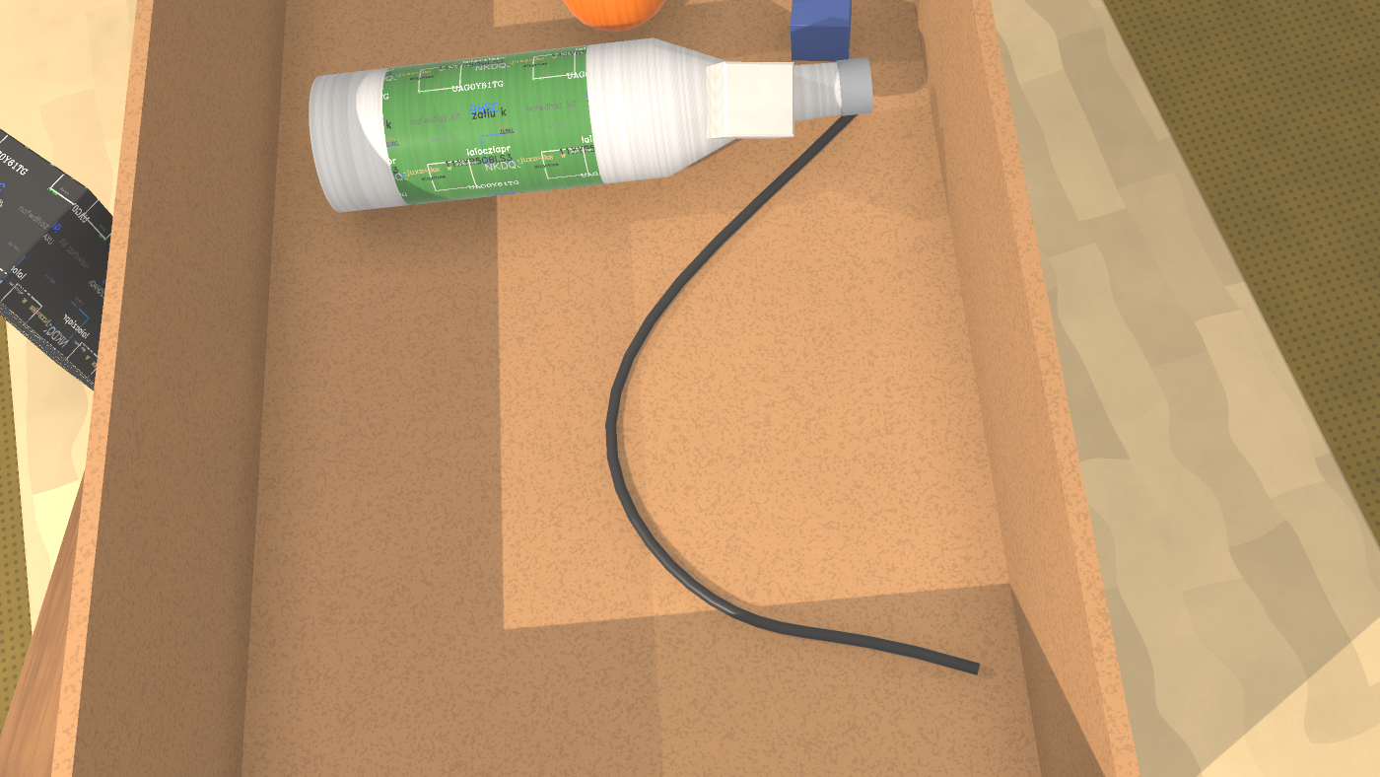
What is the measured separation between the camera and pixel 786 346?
2.535 ft

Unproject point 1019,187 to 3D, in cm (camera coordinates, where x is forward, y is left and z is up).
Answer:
(60.8, -13.9, 8.5)

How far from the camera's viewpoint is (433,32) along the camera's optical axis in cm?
88.0

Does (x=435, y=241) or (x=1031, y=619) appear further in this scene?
(x=435, y=241)

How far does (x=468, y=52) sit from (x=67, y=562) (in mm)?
370

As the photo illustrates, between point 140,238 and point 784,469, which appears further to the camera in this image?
point 784,469

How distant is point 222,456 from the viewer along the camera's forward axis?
2.368 feet

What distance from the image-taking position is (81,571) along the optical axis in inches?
22.68

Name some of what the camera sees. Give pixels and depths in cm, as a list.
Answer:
- bottle (533, 121): 76.3 cm

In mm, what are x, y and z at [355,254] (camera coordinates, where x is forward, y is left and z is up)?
(820, 191, 76)

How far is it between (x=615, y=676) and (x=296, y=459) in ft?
0.698

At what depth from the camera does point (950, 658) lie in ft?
2.270

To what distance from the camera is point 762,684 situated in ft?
2.299

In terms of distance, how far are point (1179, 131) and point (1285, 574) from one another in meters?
1.125

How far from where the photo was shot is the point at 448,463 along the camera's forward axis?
30.03 inches

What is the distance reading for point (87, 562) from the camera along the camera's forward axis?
57.7 centimetres

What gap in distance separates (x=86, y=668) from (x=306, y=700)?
0.553 ft

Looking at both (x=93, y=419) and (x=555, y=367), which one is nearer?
(x=93, y=419)
